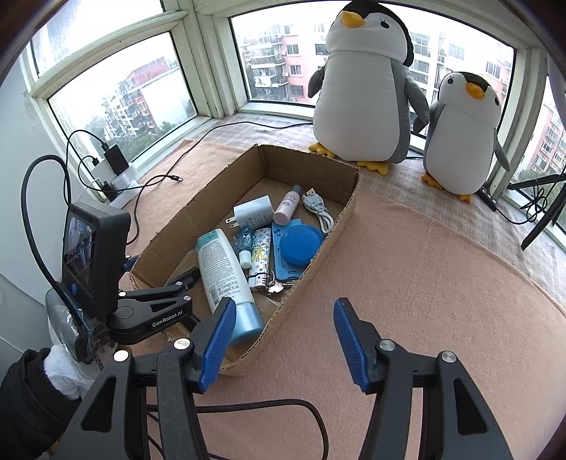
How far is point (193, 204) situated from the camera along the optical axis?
256 millimetres

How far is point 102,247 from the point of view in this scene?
0.109 metres

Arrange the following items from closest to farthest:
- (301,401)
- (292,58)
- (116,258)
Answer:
(116,258) → (301,401) → (292,58)

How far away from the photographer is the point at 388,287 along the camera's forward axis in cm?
22.4

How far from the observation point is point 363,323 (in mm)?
89

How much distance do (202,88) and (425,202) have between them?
0.610 metres

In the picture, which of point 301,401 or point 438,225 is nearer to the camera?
point 301,401

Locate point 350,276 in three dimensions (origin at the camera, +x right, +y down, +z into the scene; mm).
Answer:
(74, 35, 238)

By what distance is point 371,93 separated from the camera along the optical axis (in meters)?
0.242

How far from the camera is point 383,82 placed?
0.221 meters

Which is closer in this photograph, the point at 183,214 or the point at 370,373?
the point at 370,373

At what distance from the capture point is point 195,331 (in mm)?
83

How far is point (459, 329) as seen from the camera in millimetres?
178

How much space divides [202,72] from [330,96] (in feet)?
1.296

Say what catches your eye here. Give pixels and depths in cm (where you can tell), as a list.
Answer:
- small pink bottle (288, 207): 26.1 cm
- open cardboard box (198, 198): 26.0 cm
- blue round lid (299, 242): 23.9 cm
- patterned lighter (260, 260): 24.3 cm
- white charger plug (251, 214): 25.8 cm
- white USB cable (320, 211)

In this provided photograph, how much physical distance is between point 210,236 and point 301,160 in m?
0.158

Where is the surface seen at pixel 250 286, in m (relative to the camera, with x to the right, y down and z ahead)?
(-0.035, 0.043, 0.227)

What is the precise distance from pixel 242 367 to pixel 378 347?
133 mm
